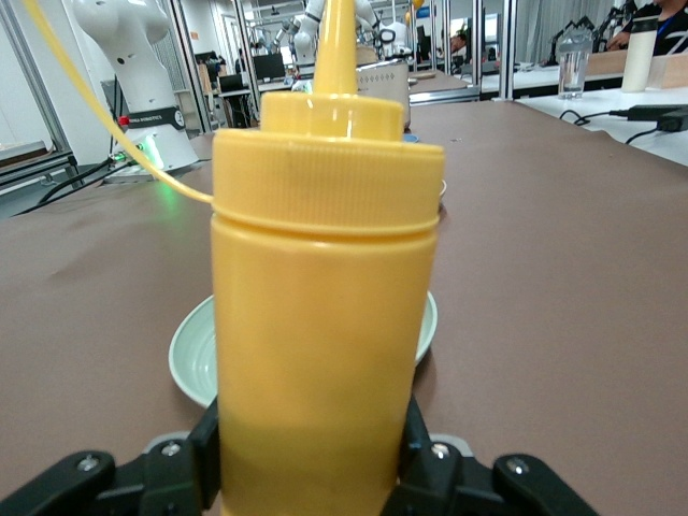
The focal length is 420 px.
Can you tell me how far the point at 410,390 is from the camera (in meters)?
0.12

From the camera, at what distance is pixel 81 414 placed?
285 millimetres

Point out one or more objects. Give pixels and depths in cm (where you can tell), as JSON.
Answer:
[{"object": "strap", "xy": [100, 111]}, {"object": "bottle", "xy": [325, 312], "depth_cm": 9.7}]

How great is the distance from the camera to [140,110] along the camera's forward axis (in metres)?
0.94

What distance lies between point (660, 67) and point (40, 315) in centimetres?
168.9

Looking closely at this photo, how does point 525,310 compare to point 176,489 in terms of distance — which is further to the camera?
point 525,310

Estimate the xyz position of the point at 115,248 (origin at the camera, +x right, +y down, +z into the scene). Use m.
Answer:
(-0.323, -0.015, 0.578)

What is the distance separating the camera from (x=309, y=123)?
9.1 centimetres

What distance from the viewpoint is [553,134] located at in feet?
2.90

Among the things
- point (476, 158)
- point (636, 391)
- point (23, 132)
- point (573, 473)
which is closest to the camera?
point (573, 473)

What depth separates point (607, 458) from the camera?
0.21m

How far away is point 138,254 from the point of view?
55.0 cm

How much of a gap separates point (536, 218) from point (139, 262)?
493mm

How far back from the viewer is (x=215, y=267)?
0.11 m

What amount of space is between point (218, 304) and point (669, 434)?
24.3 cm

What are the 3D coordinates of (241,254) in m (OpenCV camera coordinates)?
(-0.024, -0.001, 0.096)

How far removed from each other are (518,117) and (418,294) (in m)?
1.18

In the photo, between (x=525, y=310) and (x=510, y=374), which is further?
(x=525, y=310)
